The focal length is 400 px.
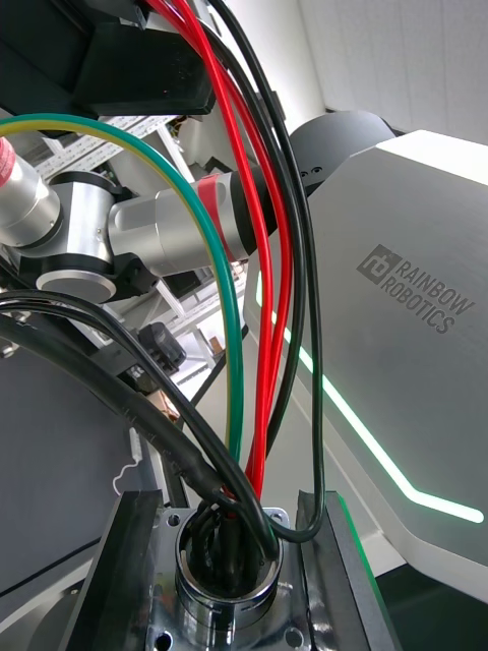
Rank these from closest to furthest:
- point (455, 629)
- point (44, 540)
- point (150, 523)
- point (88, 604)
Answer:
point (88, 604), point (150, 523), point (455, 629), point (44, 540)

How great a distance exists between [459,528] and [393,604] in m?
0.043

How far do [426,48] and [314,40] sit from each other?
955 mm

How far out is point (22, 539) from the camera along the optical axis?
1460 mm

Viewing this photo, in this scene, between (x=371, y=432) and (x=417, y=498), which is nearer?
(x=417, y=498)

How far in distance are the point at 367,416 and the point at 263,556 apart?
3.33 inches

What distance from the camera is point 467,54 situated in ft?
7.398

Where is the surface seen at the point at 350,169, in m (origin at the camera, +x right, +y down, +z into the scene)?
(0.066, -0.093, 0.238)

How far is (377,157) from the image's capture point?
0.738 feet

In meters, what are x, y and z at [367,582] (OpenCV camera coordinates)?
(0.026, 0.053, 0.080)

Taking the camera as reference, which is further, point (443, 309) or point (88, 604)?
point (443, 309)

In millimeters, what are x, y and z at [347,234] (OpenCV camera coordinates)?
(57, -48, 213)

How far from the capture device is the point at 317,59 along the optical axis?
10.211 feet

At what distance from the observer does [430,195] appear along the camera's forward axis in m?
0.185

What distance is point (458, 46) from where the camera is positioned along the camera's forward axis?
7.445 feet

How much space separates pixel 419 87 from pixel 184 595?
10.571 ft

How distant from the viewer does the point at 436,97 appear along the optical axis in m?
2.546

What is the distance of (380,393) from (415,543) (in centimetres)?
5.3

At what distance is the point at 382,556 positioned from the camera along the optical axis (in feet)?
0.465

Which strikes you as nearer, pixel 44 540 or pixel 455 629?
pixel 455 629

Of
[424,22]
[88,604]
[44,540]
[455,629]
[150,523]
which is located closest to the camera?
[88,604]

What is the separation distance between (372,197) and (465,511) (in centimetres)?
15.5

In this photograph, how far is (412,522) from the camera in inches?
5.01
